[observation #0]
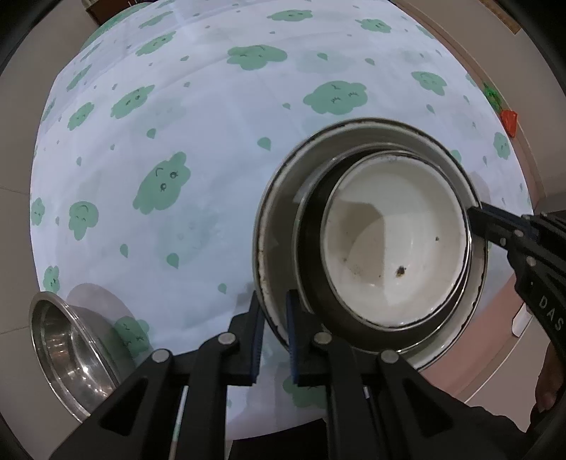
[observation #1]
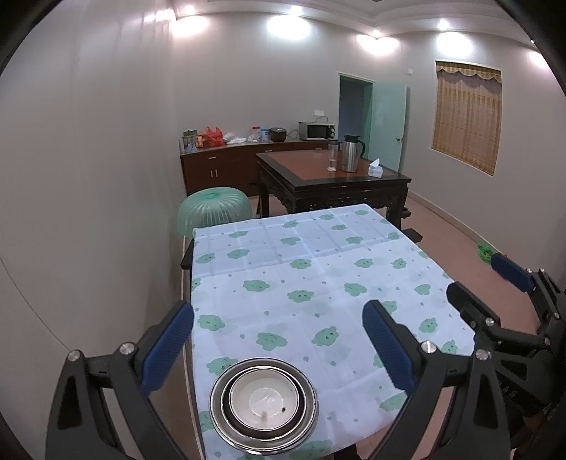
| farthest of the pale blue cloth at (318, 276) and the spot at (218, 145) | the spot at (218, 145) |
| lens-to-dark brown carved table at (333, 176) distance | 128.0 cm |
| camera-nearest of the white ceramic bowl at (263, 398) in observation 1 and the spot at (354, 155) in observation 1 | the white ceramic bowl at (263, 398) in observation 1 |
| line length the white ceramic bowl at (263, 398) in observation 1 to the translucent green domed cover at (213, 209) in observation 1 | 121.9 cm |
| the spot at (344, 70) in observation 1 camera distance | 268.4 cm |
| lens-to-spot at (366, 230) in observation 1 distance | 80.1 cm |
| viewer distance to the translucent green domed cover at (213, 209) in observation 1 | 136.6 cm |
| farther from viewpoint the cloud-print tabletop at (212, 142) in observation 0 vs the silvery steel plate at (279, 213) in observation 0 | the cloud-print tabletop |
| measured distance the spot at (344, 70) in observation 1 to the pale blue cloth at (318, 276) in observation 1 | 380.5 cm |
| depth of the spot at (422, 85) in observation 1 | 209.5 cm |
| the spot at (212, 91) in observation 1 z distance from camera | 239.0 cm |
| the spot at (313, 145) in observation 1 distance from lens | 293.6 cm |
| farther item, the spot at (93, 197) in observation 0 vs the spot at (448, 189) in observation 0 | the spot at (93, 197) in observation 0 |
